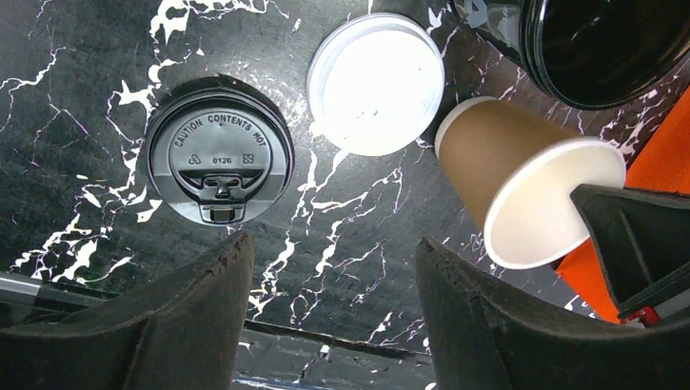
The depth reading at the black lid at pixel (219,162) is 9.7 inches.
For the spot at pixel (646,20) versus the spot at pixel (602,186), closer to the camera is the spot at pixel (646,20).
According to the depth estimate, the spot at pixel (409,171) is 12.2 inches from the camera.
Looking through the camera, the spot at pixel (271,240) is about 12.3 inches away.
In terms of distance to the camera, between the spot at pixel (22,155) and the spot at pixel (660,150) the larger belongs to the spot at pixel (660,150).
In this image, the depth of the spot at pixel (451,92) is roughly 11.1 inches.
